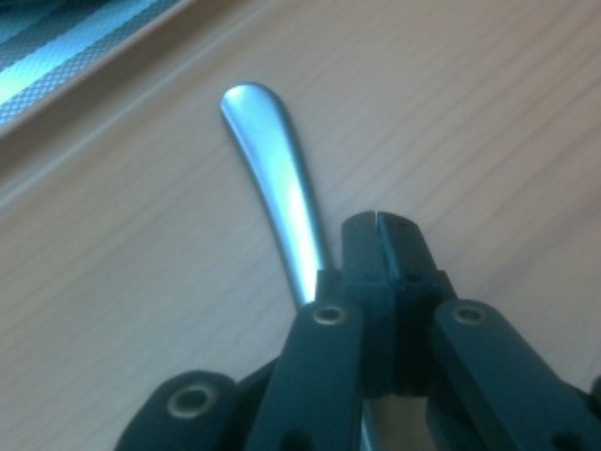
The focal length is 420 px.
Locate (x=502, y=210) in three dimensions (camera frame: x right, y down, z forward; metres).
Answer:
(0.058, -0.004, 0.117)

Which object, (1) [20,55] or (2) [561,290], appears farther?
(1) [20,55]

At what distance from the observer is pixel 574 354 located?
10.4 cm

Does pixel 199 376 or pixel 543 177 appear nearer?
pixel 199 376

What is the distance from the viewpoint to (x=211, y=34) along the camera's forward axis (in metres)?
0.139

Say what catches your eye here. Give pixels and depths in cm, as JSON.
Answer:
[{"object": "slim metal utensil handle", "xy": [269, 173], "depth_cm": 12.2}]

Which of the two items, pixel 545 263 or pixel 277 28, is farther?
pixel 277 28

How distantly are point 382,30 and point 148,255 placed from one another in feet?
0.337

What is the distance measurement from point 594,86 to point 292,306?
11.8cm

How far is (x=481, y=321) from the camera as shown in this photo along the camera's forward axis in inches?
2.64

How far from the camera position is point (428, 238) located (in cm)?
11.6

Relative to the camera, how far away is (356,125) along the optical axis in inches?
5.05

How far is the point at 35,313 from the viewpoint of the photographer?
117mm

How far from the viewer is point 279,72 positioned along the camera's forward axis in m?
0.135

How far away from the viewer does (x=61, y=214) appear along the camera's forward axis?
4.91 inches

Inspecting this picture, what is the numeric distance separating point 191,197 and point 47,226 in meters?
0.040

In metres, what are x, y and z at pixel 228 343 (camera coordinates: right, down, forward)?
(-0.018, 0.030, 0.111)

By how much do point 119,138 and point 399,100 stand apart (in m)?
0.086
